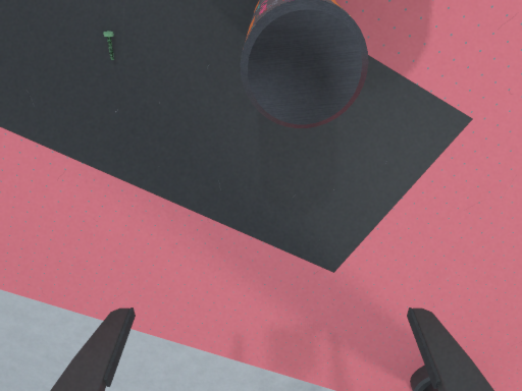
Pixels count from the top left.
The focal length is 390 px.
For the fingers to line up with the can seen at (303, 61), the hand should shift 1.7 cm to the right.
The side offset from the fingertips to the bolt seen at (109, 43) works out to 12.6 cm to the left.
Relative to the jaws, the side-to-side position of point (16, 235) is 27.4 cm to the left.
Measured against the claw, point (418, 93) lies right.
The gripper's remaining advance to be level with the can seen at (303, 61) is 11.3 cm.
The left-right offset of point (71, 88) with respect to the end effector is 16.8 cm to the left.
